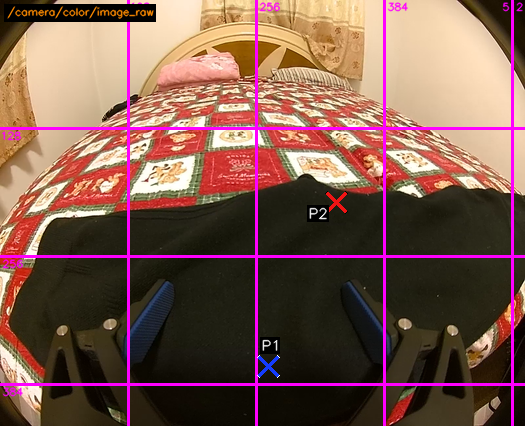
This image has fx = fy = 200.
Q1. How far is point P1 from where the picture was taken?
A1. about 7.3 centimeters

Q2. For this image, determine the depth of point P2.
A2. about 13.8 centimeters

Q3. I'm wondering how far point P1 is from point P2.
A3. about 11.5 centimeters

